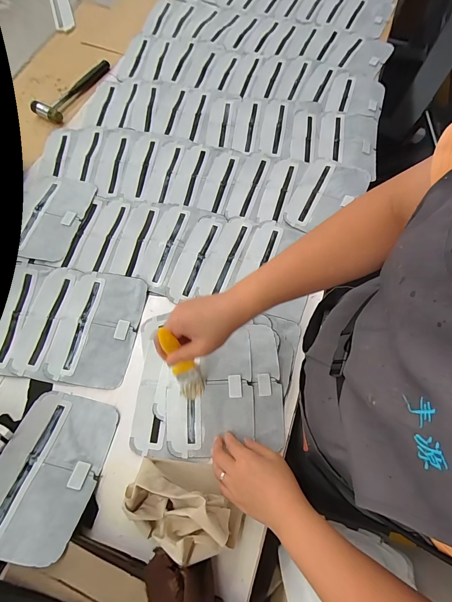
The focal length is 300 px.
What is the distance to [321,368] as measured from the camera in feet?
1.200

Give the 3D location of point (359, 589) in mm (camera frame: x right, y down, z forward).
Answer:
(117, 253, 259)

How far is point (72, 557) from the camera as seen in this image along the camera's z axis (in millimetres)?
352

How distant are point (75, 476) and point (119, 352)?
7.09 inches

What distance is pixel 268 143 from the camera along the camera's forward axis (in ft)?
2.162

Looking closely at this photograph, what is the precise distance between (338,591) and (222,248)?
1.571 ft

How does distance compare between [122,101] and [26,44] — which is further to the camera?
[26,44]

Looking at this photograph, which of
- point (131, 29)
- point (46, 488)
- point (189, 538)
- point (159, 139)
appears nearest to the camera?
point (189, 538)

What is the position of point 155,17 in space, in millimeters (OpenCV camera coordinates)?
(-200, -803, 837)

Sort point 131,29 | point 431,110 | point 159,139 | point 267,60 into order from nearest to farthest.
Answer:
point 159,139, point 267,60, point 131,29, point 431,110

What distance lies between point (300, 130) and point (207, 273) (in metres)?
0.418

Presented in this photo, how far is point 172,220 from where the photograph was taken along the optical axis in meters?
0.584

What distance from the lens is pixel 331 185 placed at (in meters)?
0.606

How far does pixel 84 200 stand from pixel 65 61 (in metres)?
0.450

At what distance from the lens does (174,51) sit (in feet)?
2.536

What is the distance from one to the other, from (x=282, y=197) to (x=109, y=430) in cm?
52.2

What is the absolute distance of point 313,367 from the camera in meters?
0.385

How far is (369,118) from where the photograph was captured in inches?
26.81

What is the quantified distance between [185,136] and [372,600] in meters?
0.781

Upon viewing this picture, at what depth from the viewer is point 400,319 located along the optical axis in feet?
0.662

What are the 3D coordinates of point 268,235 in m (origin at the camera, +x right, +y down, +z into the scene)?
(0.082, -0.125, 0.569)

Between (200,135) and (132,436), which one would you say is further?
(200,135)
